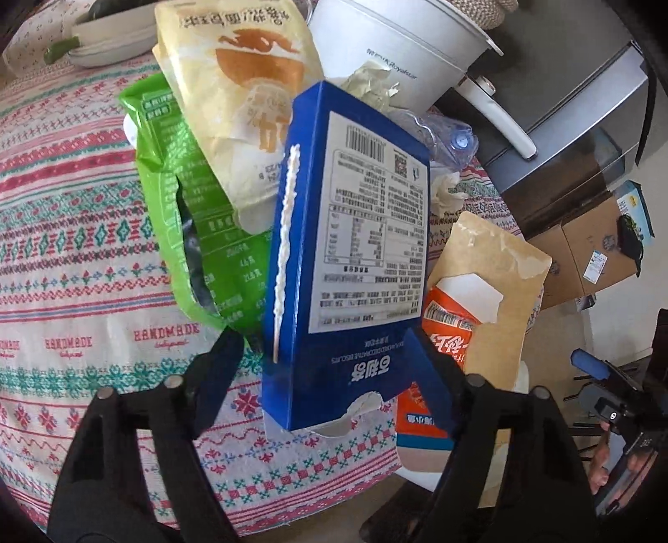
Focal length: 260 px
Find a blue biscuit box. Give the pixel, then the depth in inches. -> [355, 234], 4.2 inches
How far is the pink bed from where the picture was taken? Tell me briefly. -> I'd need a view that shows the pink bed, and this one doesn't.
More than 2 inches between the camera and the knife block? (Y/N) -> There isn't a knife block in this view.
